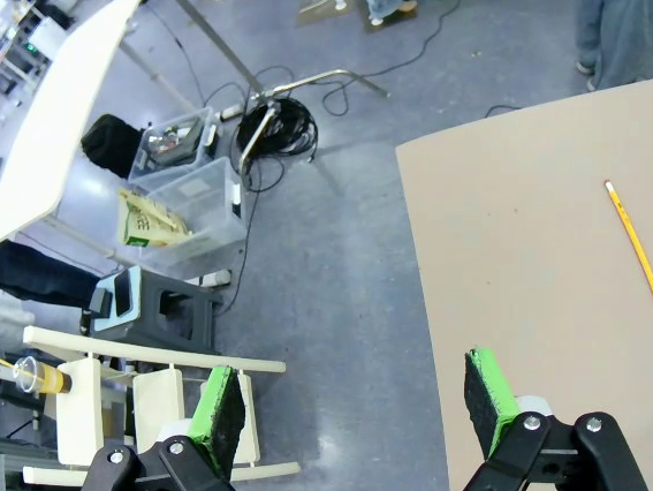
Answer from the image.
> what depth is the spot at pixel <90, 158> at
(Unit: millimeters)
around 2098 millimeters
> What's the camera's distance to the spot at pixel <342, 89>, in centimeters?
around 193.1 centimeters
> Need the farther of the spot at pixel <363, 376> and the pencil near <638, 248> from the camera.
the spot at pixel <363, 376>
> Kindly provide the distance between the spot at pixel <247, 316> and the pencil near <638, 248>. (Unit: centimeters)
around 152.7 centimeters
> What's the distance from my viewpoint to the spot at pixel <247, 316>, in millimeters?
around 1711 millimeters
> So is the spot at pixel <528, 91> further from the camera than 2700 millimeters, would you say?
no
